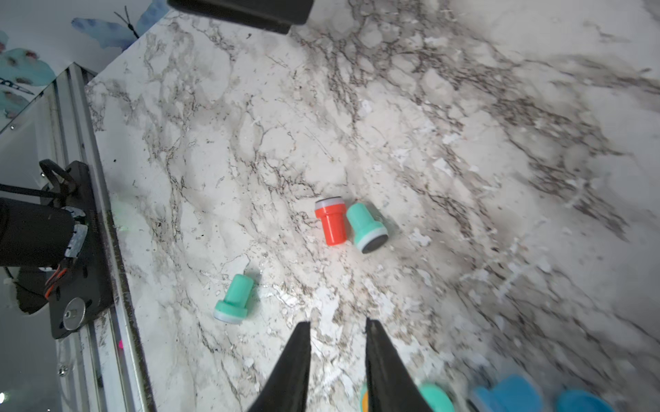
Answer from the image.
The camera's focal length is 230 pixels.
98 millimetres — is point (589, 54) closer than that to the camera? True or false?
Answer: false
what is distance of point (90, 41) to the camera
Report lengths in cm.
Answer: approximately 38.8 centimetres
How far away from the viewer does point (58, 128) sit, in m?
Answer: approximately 0.355 metres
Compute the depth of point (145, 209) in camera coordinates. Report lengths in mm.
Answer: approximately 271 millimetres
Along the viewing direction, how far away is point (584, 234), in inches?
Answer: approximately 6.2 inches
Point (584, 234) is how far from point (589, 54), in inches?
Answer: approximately 5.5 inches
